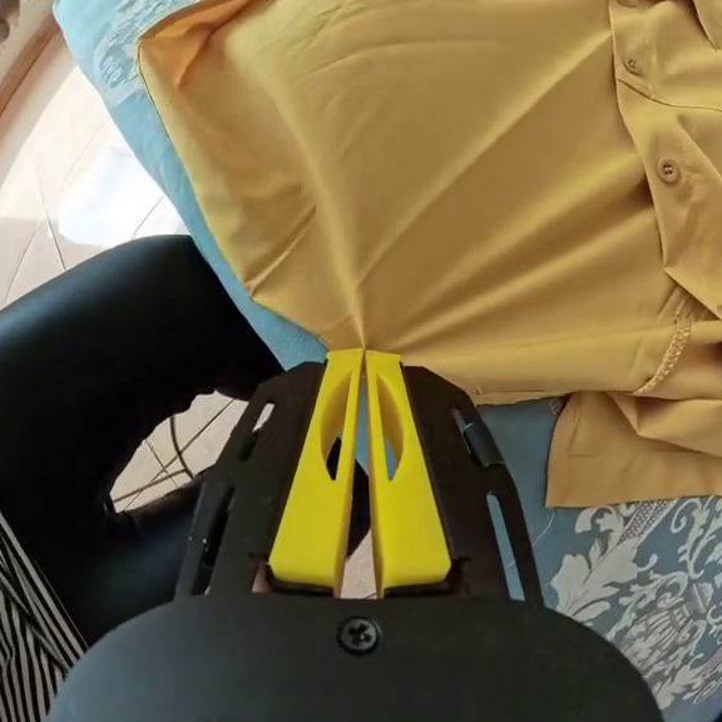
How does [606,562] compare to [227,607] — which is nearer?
[227,607]

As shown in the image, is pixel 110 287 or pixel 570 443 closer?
pixel 570 443

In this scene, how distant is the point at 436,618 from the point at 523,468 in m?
0.172

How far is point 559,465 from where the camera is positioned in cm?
18.5

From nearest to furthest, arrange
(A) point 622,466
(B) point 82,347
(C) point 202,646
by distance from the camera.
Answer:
(C) point 202,646 < (A) point 622,466 < (B) point 82,347

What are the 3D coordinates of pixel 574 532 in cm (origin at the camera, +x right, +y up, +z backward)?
(13.6, -10.8, -18.2)

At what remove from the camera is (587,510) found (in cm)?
18.1

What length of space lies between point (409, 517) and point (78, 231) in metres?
1.565

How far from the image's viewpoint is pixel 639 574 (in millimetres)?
171

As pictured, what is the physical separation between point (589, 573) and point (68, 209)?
1.800 metres

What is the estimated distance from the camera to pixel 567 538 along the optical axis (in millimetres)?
183

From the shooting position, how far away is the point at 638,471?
0.567 ft

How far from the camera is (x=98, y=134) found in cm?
103.1

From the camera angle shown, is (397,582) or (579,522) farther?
(579,522)

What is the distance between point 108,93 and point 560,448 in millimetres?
553

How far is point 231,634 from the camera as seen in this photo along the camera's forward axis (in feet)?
0.138

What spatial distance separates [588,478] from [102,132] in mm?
1787

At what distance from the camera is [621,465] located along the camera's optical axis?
0.175 metres

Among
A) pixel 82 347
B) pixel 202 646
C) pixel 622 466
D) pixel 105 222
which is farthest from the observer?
pixel 105 222

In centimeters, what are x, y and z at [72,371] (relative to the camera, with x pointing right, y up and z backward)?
(-23.2, -0.8, -22.5)

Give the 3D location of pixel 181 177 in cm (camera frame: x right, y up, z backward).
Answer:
(-14.0, 14.3, -23.1)

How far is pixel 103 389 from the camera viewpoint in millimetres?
243
